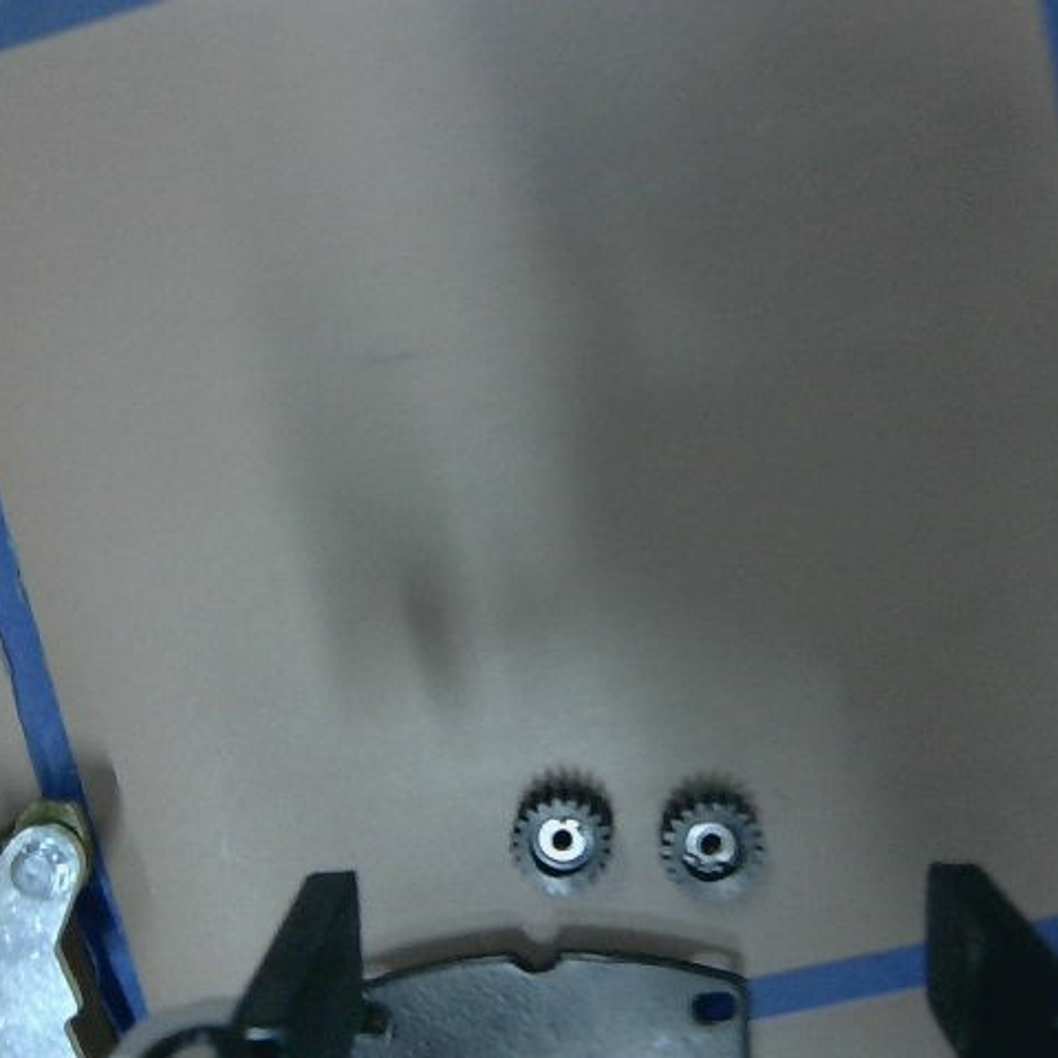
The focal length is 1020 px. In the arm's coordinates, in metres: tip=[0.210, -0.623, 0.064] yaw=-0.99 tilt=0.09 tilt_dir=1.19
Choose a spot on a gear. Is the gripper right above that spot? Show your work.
Gear: at (560, 843)
Spot straight below the gripper: (633, 786)
Error right in the image ≈ -0.016 m
Error up in the image ≈ -0.012 m
Image right, in the arm's axes = (cos(yaw), sin(yaw)) = (cos(-0.99), sin(-0.99)) = (0.549, -0.836)
Image up, in the arm's axes = (-sin(yaw), cos(yaw)) = (0.836, 0.549)
Move = error right × image right + error up × image up = -0.016 × (0.549, -0.836) + (-0.012) × (0.836, 0.549) = (-0.019, 0.007) m
New position = tip + move = (0.210, -0.623) + (-0.019, 0.007) = (0.191, -0.616) m
Distance to move = √((-0.019)² + 0.007²) = 0.02025 m
Lined up (within 0.02 m)? 0.02025 ≥ 0.02, so no
